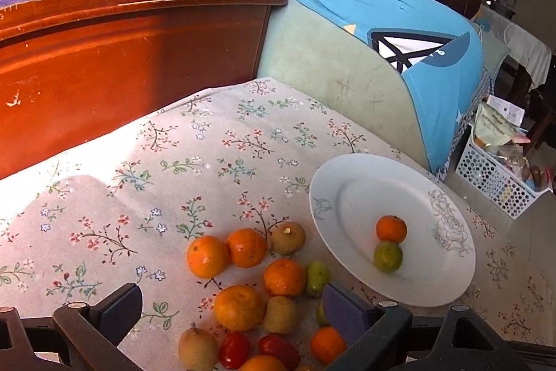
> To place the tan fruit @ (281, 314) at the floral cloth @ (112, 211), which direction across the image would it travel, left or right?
left
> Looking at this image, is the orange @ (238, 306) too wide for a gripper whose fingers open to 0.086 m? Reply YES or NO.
NO.
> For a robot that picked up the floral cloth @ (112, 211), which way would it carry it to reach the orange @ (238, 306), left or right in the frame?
right
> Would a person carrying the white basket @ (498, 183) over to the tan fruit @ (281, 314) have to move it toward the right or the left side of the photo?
left
